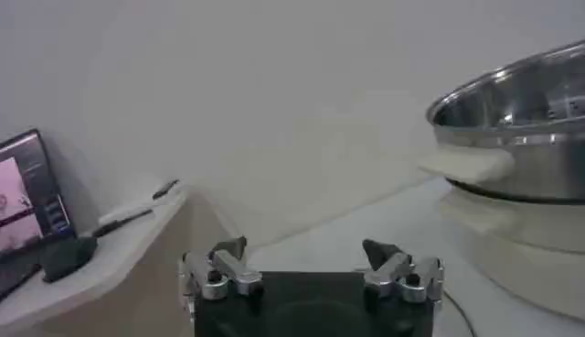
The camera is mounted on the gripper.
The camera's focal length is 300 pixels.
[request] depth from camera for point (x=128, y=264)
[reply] ~39.6 centimeters
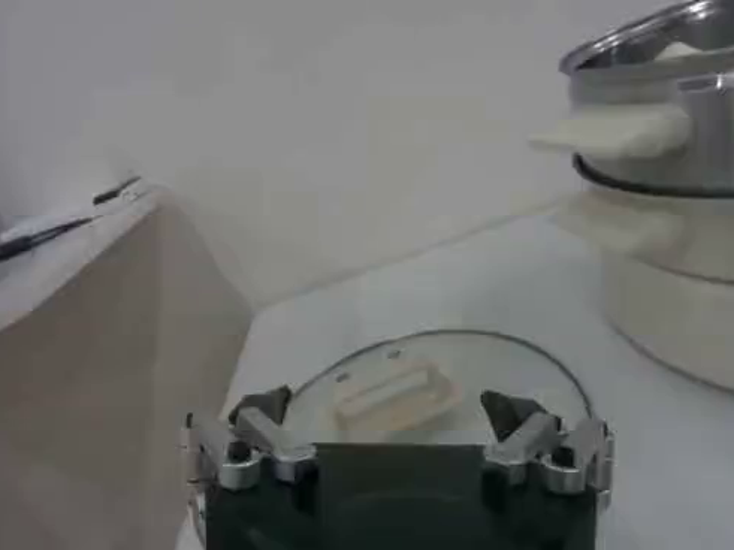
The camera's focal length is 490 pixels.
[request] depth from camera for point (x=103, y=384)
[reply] ~74.0 centimeters
